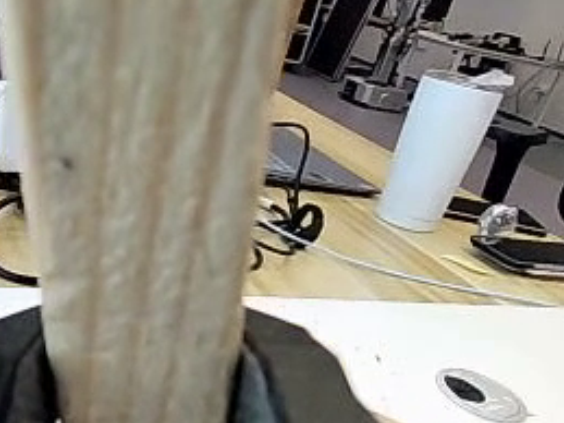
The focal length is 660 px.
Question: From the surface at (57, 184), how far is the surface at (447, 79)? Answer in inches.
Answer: 30.3 in.

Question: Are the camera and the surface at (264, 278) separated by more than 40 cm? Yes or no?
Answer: Yes.

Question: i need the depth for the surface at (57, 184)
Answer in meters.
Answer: 0.062 m.

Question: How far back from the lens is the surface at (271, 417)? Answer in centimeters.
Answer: 6.9 cm.

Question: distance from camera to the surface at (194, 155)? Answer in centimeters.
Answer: 6.3 cm.

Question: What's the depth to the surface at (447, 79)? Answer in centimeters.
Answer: 79.6 cm.

